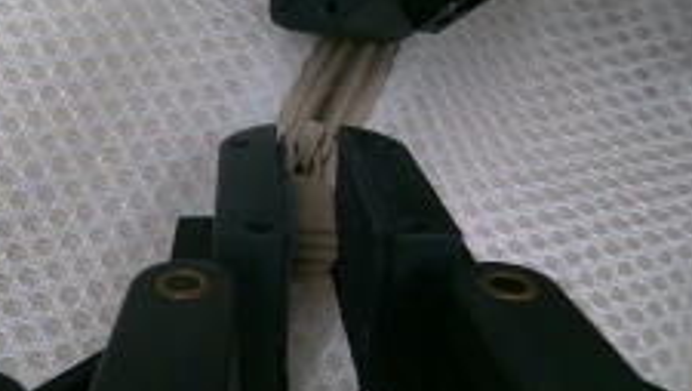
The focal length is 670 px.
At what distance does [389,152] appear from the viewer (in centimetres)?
8.4

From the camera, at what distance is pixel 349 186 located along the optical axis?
3.14 inches

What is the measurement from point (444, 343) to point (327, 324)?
3.8cm

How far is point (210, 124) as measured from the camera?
0.375 feet

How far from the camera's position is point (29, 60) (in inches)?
4.24

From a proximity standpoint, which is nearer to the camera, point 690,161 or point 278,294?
point 278,294

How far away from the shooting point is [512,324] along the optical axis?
5.4cm

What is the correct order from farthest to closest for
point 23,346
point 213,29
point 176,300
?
1. point 213,29
2. point 23,346
3. point 176,300

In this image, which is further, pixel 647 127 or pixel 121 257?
pixel 647 127

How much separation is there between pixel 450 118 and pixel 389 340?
0.068 metres

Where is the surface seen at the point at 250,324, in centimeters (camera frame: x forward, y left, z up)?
(6.3, 0.9, -1.2)

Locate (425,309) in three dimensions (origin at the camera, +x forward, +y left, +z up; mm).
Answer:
(66, -7, -11)

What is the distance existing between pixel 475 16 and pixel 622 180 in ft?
0.136

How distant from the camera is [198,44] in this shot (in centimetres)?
11.7

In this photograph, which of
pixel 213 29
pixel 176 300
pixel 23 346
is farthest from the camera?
pixel 213 29

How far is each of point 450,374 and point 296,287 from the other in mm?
41

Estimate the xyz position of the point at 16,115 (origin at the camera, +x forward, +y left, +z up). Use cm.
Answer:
(10.5, 5.5, 1.3)

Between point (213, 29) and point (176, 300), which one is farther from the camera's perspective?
point (213, 29)

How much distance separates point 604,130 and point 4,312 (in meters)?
0.112

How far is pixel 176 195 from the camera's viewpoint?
4.30 inches

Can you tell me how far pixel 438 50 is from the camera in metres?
0.129

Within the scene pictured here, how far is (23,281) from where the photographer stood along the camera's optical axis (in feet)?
0.328
